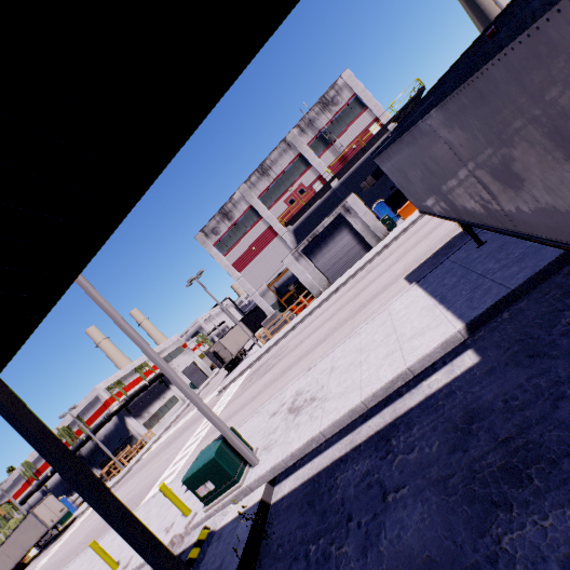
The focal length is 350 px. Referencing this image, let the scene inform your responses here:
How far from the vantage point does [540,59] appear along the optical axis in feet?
8.53

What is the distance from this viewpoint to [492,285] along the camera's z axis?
7.17 metres

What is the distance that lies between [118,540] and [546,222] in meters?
18.1

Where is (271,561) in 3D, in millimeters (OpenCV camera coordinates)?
(-239, 5205, 6338)

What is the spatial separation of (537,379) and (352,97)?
38.0 meters

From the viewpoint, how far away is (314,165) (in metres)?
38.4

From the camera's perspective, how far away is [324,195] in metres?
39.0

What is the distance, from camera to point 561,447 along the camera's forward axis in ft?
13.1

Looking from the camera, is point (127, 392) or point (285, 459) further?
point (127, 392)

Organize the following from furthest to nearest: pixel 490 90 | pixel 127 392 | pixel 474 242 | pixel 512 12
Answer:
pixel 127 392, pixel 474 242, pixel 490 90, pixel 512 12

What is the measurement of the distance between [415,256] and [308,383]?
28.8 ft

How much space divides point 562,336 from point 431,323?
284 cm

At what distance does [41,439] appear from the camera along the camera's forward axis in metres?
5.81

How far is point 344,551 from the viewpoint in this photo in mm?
5236

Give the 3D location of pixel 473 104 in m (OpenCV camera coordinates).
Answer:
(2.12, -2.02, 3.88)

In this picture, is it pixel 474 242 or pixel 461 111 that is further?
pixel 474 242

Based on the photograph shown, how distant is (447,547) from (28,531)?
49709mm

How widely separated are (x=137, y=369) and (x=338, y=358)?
5395cm

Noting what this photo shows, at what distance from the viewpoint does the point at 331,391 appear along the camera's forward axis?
9.31m

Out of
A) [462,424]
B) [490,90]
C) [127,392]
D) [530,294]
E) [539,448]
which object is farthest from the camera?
[127,392]

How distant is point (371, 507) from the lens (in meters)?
5.51

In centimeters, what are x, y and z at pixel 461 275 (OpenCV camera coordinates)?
(467, -24, 899)

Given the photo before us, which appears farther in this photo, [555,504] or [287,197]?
[287,197]
